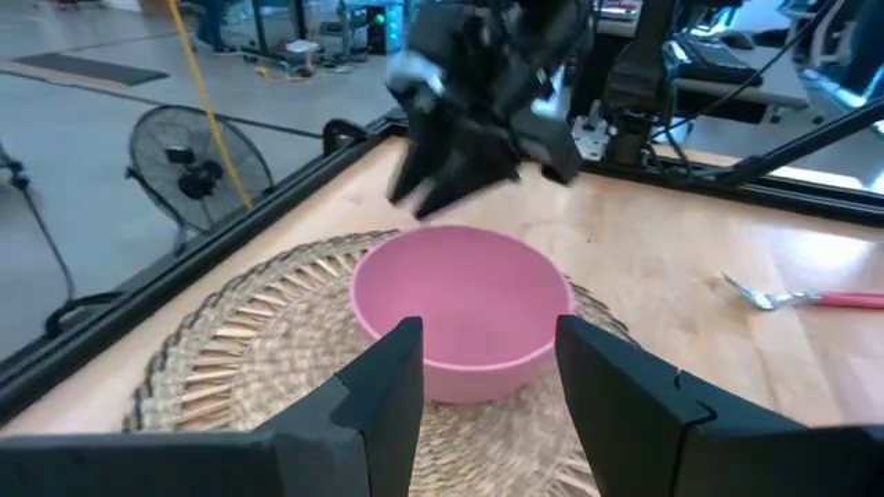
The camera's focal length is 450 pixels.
**Question:** How far does the camera sit from the bowl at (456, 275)?
1. 650 millimetres 2. 370 millimetres
**Answer:** 2

